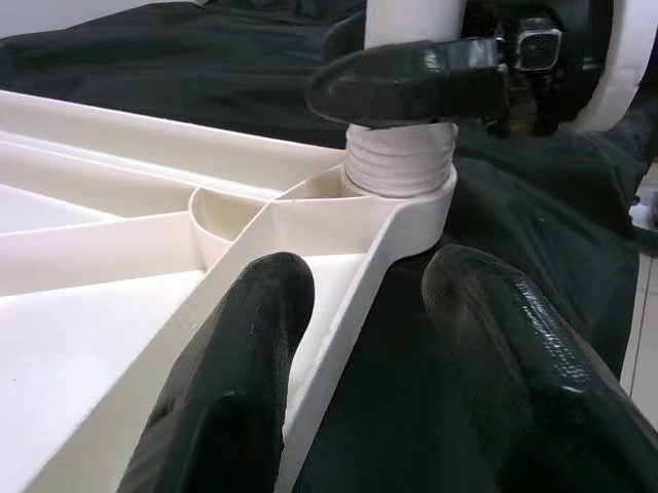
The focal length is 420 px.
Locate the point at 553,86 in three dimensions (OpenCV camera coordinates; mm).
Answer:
(68, -50, 130)

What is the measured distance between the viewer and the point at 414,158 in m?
0.173

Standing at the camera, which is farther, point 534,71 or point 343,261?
point 343,261

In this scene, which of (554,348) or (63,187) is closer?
(554,348)

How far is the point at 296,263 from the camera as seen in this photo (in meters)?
0.093

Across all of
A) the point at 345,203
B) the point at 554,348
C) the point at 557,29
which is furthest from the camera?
the point at 345,203

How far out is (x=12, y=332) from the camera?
0.170m

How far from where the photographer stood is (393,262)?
208 mm

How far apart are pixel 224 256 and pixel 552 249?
0.168 m

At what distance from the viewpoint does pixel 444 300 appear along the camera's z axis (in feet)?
0.289

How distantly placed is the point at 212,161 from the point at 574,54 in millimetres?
165

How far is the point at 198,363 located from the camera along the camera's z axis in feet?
0.202

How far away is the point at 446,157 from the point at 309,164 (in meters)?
0.064

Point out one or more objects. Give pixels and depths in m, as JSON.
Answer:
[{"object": "corner socket", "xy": [402, 210], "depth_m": 0.182}]

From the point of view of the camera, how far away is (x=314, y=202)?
18.0cm

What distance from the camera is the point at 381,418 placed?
147 mm

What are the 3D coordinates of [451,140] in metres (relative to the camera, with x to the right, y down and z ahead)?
(0.050, -0.045, 0.179)

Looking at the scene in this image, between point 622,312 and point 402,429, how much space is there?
12.7cm
